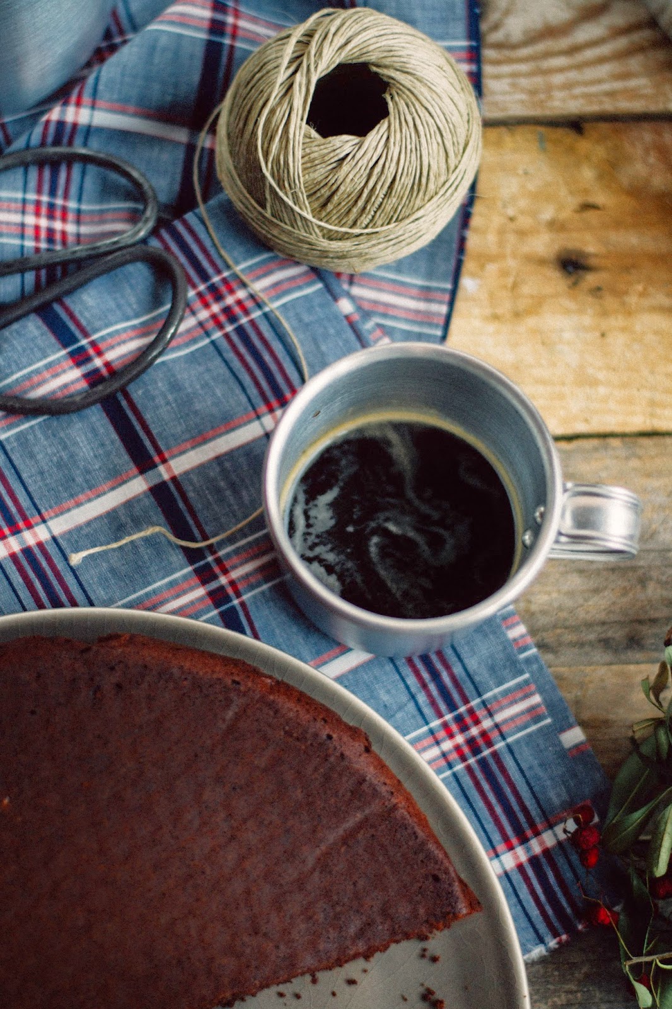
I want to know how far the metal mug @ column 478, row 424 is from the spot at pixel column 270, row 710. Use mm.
roughly 106 mm
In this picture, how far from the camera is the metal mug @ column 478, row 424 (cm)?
roughly 38.5 cm
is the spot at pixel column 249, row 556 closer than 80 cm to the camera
yes
